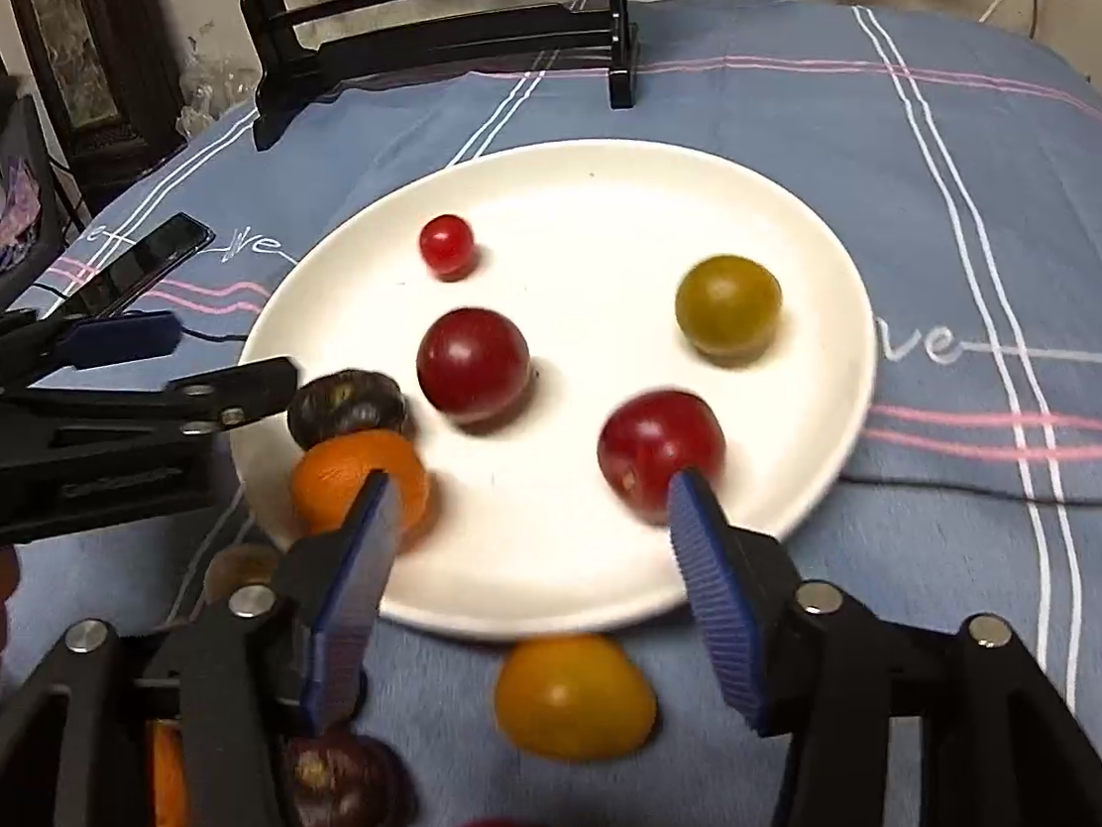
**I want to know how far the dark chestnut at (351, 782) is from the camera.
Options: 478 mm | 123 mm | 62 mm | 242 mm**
123 mm

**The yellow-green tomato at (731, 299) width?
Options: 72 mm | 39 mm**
39 mm

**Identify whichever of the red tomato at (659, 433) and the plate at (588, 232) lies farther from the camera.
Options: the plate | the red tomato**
the plate

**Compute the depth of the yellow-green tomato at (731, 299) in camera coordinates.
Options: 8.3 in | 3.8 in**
8.3 in

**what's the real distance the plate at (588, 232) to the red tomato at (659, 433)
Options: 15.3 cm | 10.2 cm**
15.3 cm

